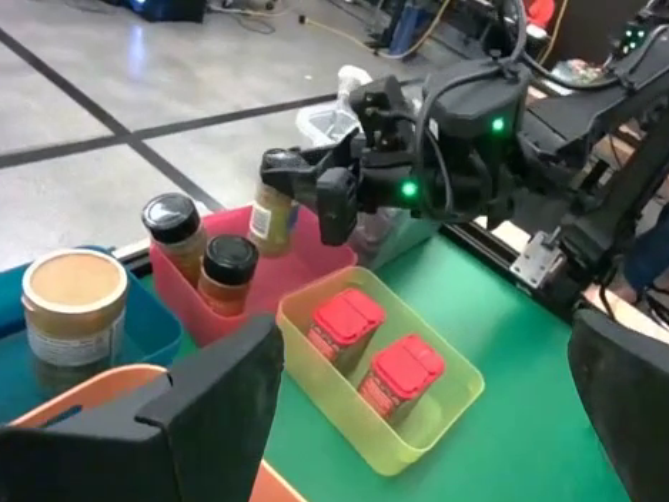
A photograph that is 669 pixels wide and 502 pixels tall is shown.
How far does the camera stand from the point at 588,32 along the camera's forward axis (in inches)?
131.98

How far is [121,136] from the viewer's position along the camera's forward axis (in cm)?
210.6

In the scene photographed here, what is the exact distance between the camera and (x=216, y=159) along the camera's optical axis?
2196mm

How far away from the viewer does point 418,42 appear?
436.6cm

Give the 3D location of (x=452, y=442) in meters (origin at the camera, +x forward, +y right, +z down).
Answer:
(0.452, 0.120, 0.193)

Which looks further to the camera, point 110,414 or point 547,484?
point 547,484

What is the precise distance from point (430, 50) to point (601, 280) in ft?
15.01

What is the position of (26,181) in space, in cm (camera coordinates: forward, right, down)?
(173.0, -107.3, -24.2)

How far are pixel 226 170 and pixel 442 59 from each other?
10.744ft

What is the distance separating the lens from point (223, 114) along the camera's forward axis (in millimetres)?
2519

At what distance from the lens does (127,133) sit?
212.8 centimetres

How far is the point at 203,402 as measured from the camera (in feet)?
0.23

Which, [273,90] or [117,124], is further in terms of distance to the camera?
[273,90]

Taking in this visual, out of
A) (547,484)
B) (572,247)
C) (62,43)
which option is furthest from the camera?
(62,43)

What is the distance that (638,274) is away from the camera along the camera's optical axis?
81.52 inches

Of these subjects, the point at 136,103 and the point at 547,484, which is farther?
the point at 136,103

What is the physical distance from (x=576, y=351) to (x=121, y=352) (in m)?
0.36

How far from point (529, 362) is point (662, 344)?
0.55 m

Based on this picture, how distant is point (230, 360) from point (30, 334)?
0.32m

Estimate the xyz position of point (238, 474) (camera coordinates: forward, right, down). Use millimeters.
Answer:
(82, -17, 39)

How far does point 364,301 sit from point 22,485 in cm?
40.5

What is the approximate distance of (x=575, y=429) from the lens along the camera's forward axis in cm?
51.2

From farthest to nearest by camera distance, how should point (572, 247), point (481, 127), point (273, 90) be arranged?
1. point (273, 90)
2. point (572, 247)
3. point (481, 127)
